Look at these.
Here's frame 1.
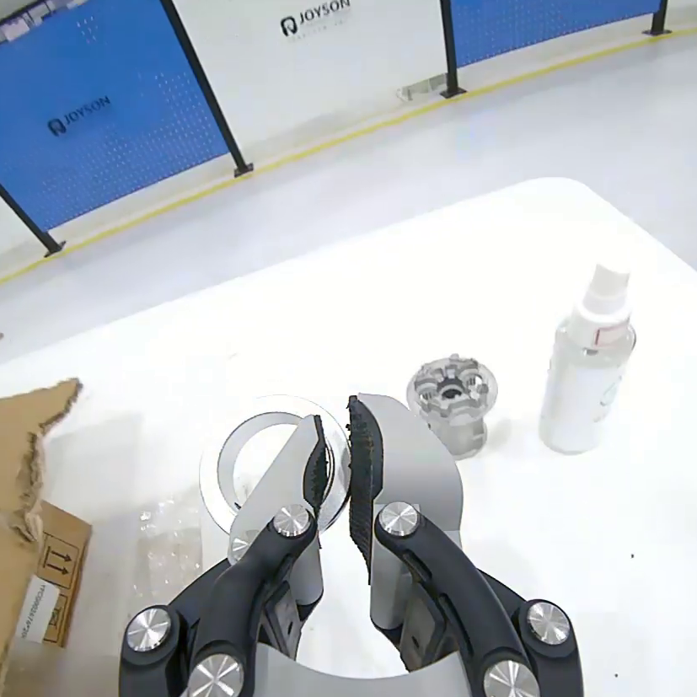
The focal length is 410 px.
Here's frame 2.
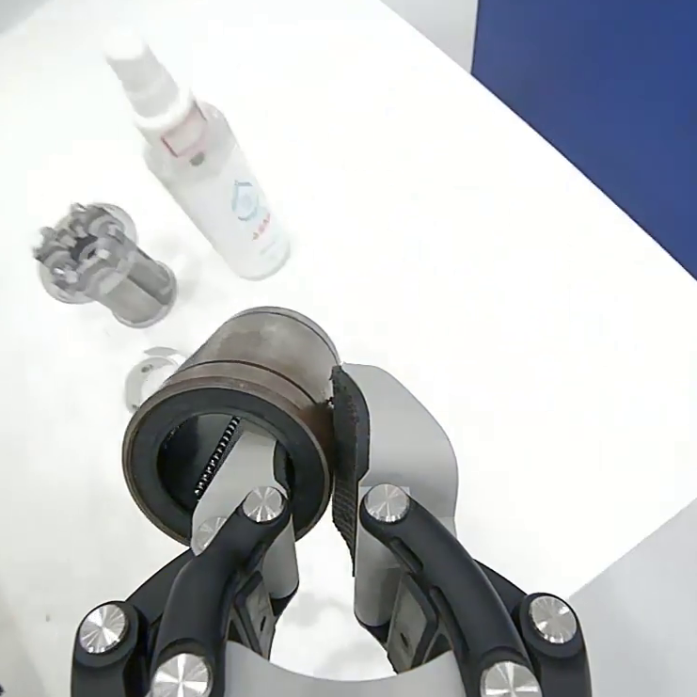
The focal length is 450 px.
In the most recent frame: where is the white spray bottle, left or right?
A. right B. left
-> B
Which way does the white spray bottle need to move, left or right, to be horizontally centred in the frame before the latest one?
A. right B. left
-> B
